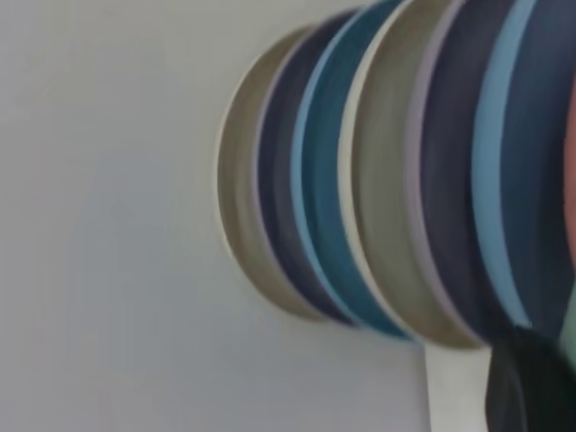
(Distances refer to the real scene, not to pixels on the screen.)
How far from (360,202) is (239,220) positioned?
0.094 m

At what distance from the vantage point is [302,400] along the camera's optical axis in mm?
503

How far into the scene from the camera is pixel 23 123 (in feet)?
1.323

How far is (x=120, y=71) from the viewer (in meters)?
0.434

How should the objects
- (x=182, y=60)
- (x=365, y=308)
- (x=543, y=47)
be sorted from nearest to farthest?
(x=543, y=47) < (x=365, y=308) < (x=182, y=60)

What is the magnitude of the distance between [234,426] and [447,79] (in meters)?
0.315

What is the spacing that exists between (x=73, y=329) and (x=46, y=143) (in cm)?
12.0

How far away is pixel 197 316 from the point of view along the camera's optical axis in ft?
1.505

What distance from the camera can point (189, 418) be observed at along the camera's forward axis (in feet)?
1.491

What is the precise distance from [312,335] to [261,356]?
0.147 ft

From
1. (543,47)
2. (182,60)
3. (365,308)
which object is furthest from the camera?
(182,60)

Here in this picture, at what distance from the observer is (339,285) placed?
331 millimetres

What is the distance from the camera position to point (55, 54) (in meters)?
0.413

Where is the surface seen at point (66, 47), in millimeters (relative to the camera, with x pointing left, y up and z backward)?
(141, 107, -416)

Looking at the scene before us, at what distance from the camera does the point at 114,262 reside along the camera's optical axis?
0.430 meters

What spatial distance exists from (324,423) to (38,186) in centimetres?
28.2

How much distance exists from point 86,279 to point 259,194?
145 mm

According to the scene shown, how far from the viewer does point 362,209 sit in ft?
0.982

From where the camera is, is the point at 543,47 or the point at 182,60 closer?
the point at 543,47

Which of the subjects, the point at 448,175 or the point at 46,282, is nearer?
the point at 448,175

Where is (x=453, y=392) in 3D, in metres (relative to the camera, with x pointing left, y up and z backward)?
(-0.134, -0.144, -0.514)

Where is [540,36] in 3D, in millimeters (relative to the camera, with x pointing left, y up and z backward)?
(-93, 67, -237)
